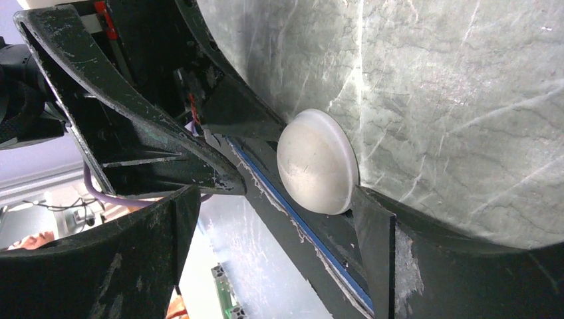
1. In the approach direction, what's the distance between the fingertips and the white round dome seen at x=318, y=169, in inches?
Close to 0.5 inches.
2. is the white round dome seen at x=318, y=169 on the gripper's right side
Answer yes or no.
yes
